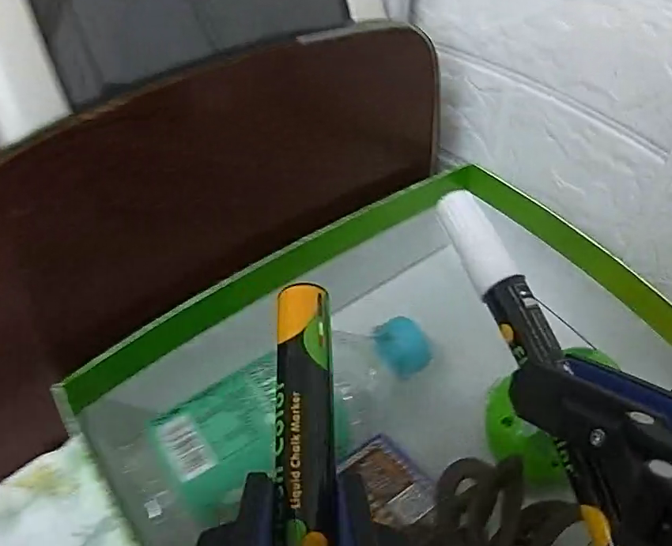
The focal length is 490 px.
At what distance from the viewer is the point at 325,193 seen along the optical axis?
0.243 m

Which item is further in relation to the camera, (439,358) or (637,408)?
(439,358)

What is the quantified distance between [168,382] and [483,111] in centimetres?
22.7

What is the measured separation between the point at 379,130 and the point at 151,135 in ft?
0.387

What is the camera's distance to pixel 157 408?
212 millimetres

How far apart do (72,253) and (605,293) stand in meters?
0.262

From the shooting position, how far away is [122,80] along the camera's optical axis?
18.8 cm

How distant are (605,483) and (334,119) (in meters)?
0.185

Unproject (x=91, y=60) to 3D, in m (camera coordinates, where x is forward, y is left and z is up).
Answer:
(0.176, 0.101, 0.097)

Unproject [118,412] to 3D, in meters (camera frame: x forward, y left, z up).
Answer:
(0.201, 0.101, -0.062)

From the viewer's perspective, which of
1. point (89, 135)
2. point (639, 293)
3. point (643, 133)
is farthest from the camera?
point (639, 293)

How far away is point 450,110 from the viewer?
286 mm

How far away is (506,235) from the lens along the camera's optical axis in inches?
11.39

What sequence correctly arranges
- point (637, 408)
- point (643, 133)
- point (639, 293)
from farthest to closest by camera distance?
point (639, 293), point (643, 133), point (637, 408)

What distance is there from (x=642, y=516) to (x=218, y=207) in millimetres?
189

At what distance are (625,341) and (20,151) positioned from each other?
298 mm

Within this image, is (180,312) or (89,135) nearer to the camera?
(89,135)

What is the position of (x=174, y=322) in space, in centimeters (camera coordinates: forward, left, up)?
(21.1, 7.3, -2.1)

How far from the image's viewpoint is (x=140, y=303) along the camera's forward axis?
206 mm

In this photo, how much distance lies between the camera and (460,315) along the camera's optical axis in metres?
0.288

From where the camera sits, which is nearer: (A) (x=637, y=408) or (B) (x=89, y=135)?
(A) (x=637, y=408)

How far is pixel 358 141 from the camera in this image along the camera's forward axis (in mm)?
237

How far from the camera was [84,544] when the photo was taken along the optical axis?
0.195m
